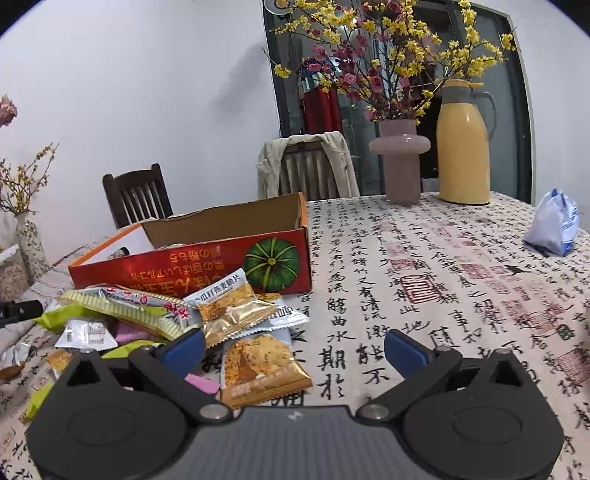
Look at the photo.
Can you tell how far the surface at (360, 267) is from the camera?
32.4 centimeters

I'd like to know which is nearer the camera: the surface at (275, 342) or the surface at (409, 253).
the surface at (275, 342)

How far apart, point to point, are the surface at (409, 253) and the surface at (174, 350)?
31.5 centimeters

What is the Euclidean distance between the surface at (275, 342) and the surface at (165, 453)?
15.5 centimeters

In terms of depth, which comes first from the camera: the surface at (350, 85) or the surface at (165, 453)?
the surface at (165, 453)

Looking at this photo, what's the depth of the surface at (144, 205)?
109.5 centimeters

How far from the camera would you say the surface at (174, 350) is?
10.0 centimeters

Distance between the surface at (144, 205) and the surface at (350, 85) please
101.3 centimeters

